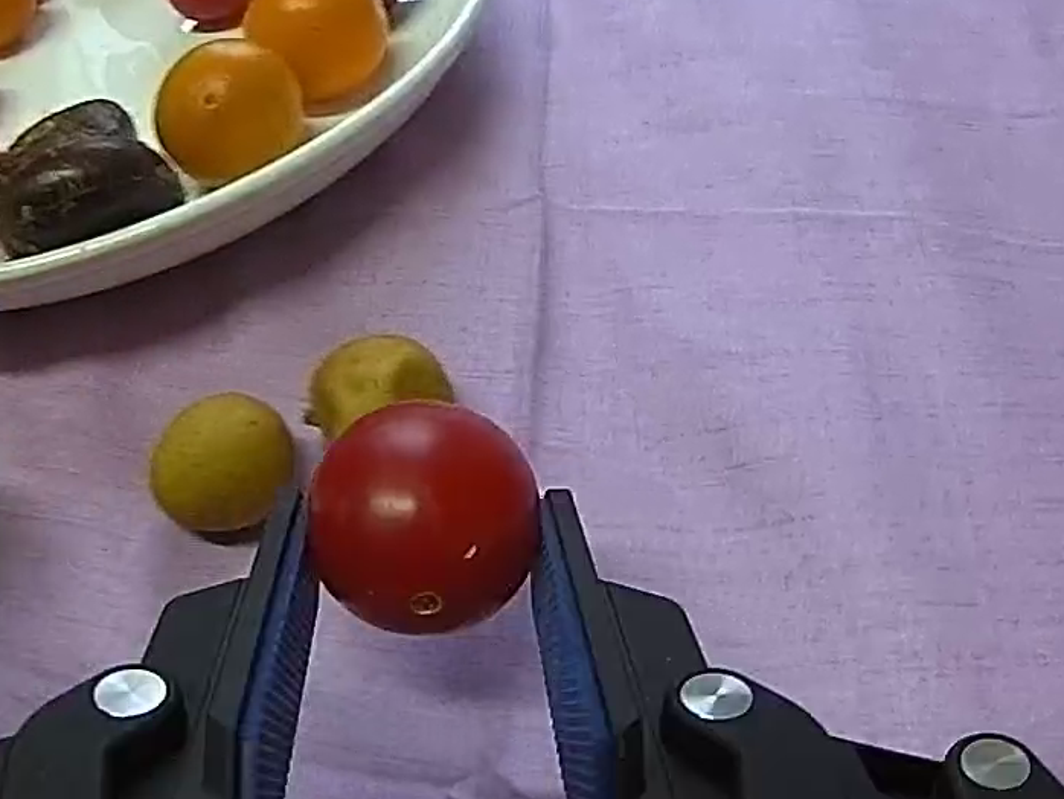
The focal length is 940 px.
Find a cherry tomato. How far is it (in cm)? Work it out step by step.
Pixel: (426, 517)
Edge pixels: (423, 398), (423, 635)
Size in the image = 635 - 398 = 237 px
Physical size ≈ 2.9 cm
Depth = focal length · physical size / size in the image = 940 · 2.9 / 237 = 11.5 cm
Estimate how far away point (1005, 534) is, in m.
0.142
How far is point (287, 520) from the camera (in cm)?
11.1
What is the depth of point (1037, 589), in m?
0.133
